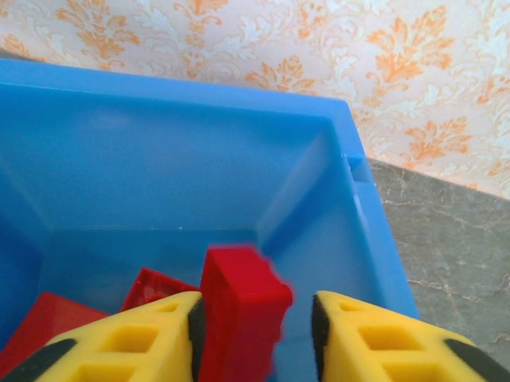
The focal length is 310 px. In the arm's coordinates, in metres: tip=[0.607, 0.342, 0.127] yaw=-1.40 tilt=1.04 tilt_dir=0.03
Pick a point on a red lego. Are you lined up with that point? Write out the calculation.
Red lego: at (249, 302)
Going straight down, the gripper lands at: (259, 305)
Gap right in the image ≈ -0.003 m
Gap up in the image ≈ 0.001 m
Image right, in the arm's axes = (cos(yaw), sin(yaw)) = (cos(-1.40), sin(-1.40)) = (0.170, -0.985)
Image up, in the arm's axes = (-sin(yaw), cos(yaw)) = (0.985, 0.170)
Move = gap right * image right + gap up * image up = -0.003 * (0.170, -0.985) + 0.001 * (0.985, 0.170) = (0.000, 0.003) m
Target = tip + move = (0.607, 0.342) + (0.000, 0.003) = (0.607, 0.345) m
Distance to move = sqrt(0.000^2 + 0.003^2) = 0.003 m
Lined up (within 0.02 m)? 0.003 < 0.02, so yes
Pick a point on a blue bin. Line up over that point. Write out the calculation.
Blue bin: at (130, 173)
Going straight down, the gripper lands at: (259, 305)
Gap right in the image ≈ -0.053 m
Gap up in the image ≈ 0.063 m
Image right, in the arm's axes = (cos(yaw), sin(yaw)) = (cos(-1.40), sin(-1.40)) = (0.170, -0.985)
Image up, in the arm's axes = (-sin(yaw), cos(yaw)) = (0.985, 0.170)
Move = gap right * image right + gap up * image up = -0.053 * (0.170, -0.985) + 0.063 * (0.985, 0.170) = (0.053, 0.063) m
Target = tip + move = (0.607, 0.342) + (0.053, 0.063) = (0.660, 0.405) m
Distance to move = sqrt(0.053^2 + 0.063^2) = 0.082 m
Lined up already (within 0.02 m)? 0.082 >= 0.02, so no
